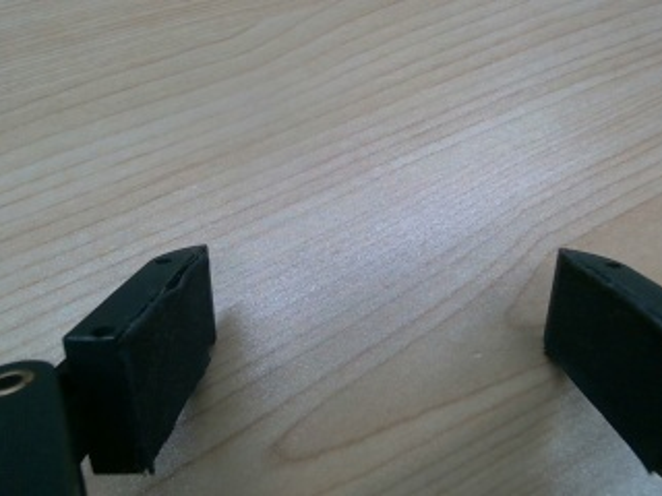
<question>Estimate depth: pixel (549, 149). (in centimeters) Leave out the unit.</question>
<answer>13.0</answer>
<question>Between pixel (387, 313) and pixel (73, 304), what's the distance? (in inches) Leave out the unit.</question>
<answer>3.0</answer>
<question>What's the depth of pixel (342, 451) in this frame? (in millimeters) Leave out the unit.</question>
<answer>92</answer>
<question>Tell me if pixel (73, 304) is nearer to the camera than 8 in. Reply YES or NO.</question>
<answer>YES.</answer>
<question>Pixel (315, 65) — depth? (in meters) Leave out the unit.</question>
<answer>0.148</answer>
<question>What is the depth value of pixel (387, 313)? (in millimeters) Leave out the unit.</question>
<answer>107</answer>
